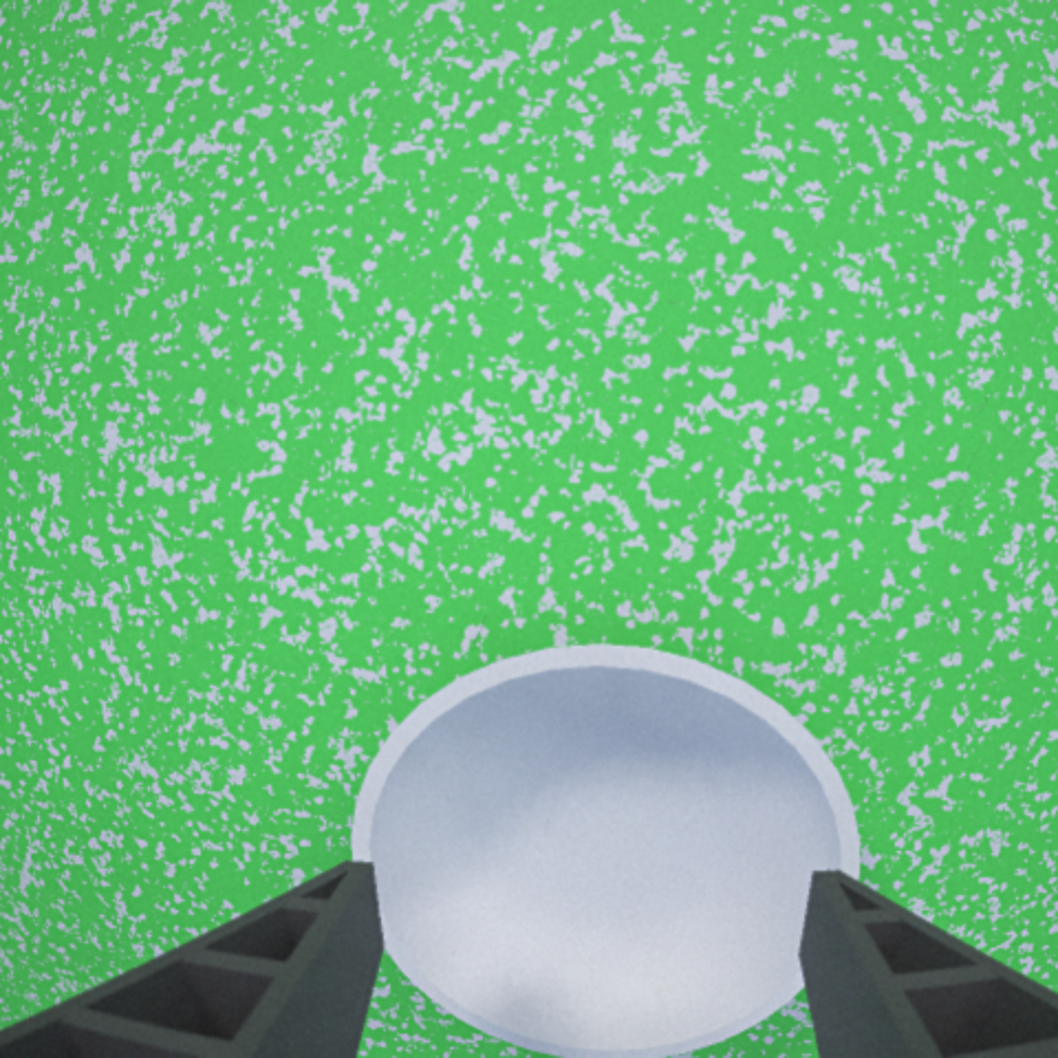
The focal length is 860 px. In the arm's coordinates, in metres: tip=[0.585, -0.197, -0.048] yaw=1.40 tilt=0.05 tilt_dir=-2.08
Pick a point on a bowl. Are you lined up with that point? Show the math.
Bowl: pixel (602, 849)
Where the gripper would land: (604, 802)
Offset right in the image ≈ 0.001 m
Offset up in the image ≈ -0.010 m
Image right, in the arm's axes = (cos(yaw), sin(yaw)) = (cos(1.40), sin(1.40)) = (0.170, 0.985)
Image up, in the arm's axes = (-sin(yaw), cos(yaw)) = (-0.985, 0.170)
Move = offset right * image right + offset up * image up = 0.001 * (0.170, 0.985) + (-0.010) * (-0.985, 0.170) = (0.010, -0.001) m
Target = tip + move = (0.585, -0.197) + (0.010, -0.001) = (0.595, -0.198) m
Distance to move = sqrt(0.010^2 + (-0.001)^2) = 0.010 m
Lined up (within 0.02 m)? 0.010 < 0.02, so yes
